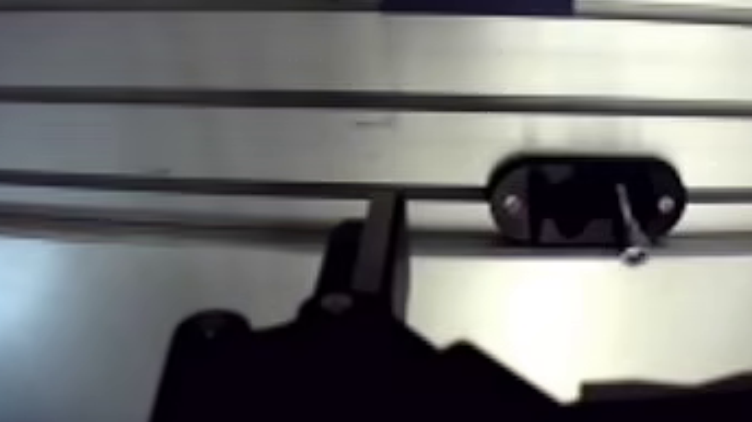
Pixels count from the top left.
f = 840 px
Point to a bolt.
(635, 254)
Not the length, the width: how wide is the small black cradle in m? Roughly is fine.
0.05 meters
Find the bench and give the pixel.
(90, 55)
